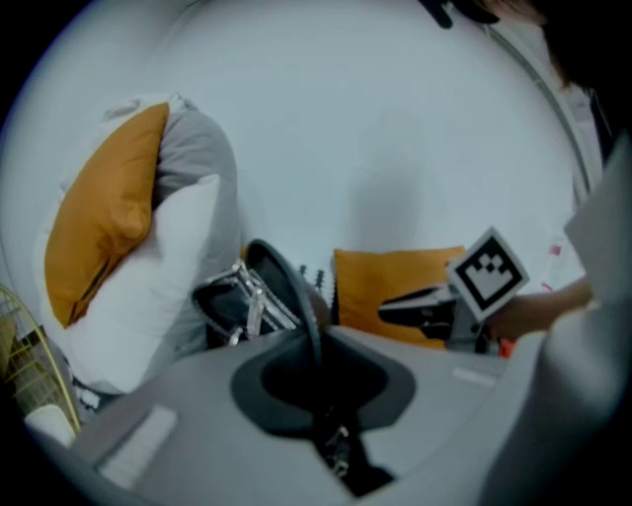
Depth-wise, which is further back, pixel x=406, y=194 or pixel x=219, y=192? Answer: Pixel x=406, y=194
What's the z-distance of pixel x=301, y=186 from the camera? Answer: 46.4 cm
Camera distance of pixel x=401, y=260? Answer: 41.7 cm
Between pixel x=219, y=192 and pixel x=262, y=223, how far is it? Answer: 29.9 cm
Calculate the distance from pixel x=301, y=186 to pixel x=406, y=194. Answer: 35.5 cm
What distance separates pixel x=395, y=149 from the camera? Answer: 41.1 cm
